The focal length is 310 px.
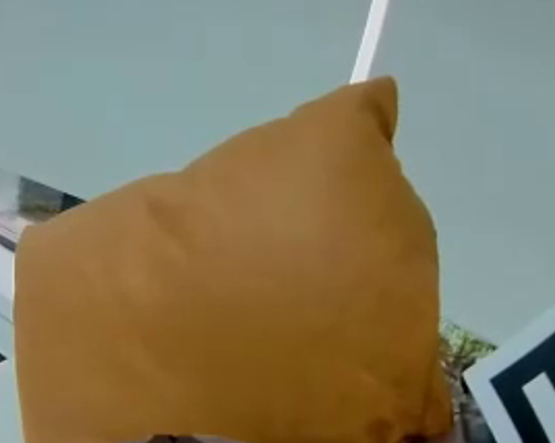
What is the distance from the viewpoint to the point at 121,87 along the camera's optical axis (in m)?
0.93

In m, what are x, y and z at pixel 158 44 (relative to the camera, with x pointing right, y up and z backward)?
(-0.343, 0.586, -0.918)

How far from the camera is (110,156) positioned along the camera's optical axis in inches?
37.12

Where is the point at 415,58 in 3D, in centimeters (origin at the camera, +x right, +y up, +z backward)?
(39.2, 44.6, -85.8)

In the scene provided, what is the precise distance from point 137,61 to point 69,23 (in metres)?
0.39

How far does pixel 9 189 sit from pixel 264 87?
1.53 m

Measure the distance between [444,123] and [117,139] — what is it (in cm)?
96.5

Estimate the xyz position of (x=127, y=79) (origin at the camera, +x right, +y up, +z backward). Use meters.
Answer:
(-0.460, 0.490, -0.929)

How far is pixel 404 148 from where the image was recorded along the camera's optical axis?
2.844 feet

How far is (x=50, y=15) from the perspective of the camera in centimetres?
95.2

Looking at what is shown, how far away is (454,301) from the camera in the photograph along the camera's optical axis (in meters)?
0.86

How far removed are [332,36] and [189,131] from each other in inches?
19.29

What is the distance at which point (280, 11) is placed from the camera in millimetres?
884

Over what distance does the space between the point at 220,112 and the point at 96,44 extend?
0.55 metres

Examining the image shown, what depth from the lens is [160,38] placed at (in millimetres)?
916

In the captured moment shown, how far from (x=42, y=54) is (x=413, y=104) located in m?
1.29

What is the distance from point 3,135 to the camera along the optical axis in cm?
99.0

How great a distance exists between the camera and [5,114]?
3.230ft
